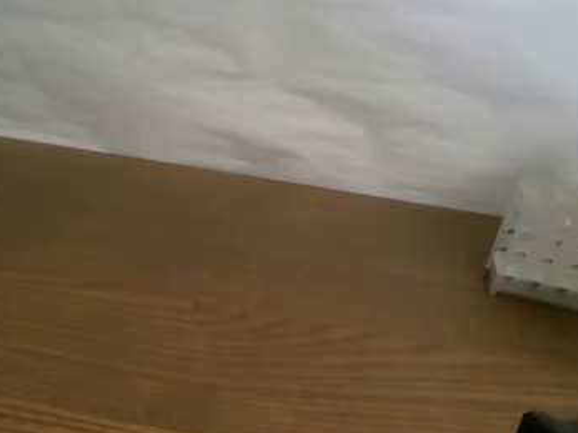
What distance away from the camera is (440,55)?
57.0cm

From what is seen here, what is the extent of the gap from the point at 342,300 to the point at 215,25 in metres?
0.323

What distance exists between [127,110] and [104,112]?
29 mm

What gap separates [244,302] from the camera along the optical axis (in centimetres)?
41.7

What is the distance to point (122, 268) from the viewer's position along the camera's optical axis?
1.416 feet

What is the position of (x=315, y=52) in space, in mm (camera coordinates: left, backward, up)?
(-26, -577, 171)

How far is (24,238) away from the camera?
448mm

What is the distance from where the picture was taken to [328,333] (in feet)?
1.304

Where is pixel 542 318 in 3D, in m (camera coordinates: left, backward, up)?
(-0.210, -0.460, -0.086)

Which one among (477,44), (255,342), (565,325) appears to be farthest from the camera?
(477,44)

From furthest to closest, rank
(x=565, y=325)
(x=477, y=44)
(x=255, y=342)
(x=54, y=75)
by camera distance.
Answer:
1. (x=54, y=75)
2. (x=477, y=44)
3. (x=565, y=325)
4. (x=255, y=342)

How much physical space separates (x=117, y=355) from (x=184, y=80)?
353 millimetres

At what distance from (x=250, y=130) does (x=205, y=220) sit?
5.58 inches

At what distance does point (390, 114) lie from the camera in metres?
0.599

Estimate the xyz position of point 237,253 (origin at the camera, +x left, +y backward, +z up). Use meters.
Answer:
(0.047, -0.477, -0.034)

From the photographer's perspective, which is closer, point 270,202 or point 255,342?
point 255,342

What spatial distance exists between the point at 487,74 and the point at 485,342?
0.958ft

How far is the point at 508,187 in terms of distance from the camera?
62.3 centimetres

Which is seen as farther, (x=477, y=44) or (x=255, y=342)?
(x=477, y=44)

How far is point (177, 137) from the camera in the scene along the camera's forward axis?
2.059ft

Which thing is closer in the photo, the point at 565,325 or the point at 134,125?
the point at 565,325

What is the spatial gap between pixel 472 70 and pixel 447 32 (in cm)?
4.8

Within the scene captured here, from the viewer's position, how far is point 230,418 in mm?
313
